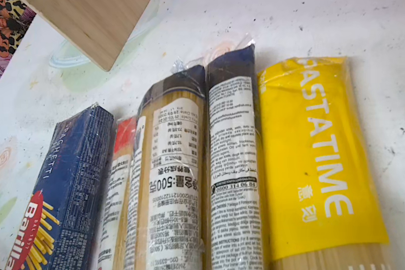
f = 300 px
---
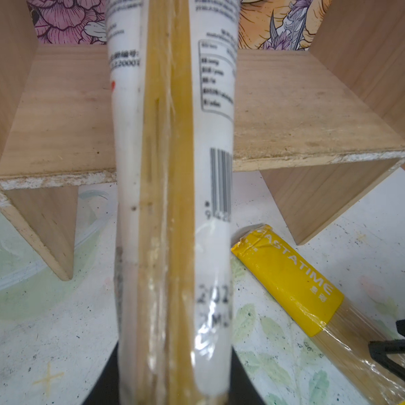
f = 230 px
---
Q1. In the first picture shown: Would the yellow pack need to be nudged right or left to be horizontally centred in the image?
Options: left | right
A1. left

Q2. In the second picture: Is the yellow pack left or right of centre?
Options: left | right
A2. right

